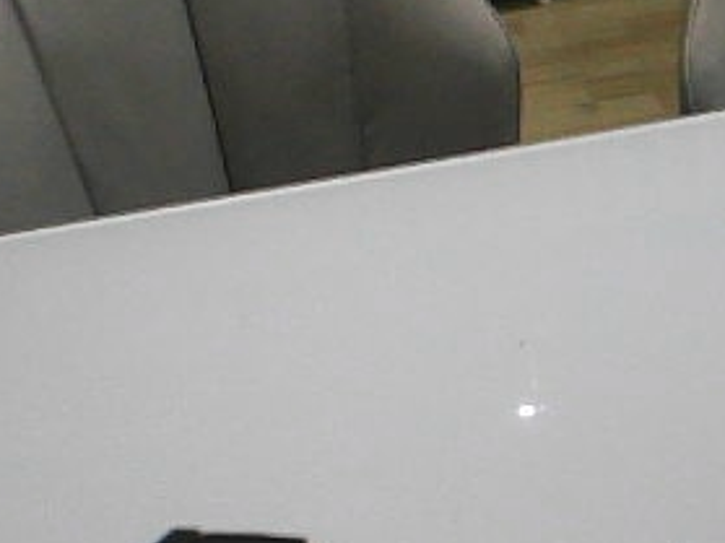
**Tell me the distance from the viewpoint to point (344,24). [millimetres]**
about 1107 mm

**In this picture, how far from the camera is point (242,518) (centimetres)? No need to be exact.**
about 60 cm

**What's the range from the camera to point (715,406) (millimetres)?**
about 607 mm

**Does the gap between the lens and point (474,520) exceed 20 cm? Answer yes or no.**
yes

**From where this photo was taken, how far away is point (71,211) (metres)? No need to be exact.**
about 1.09 m

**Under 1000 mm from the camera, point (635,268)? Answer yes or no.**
yes

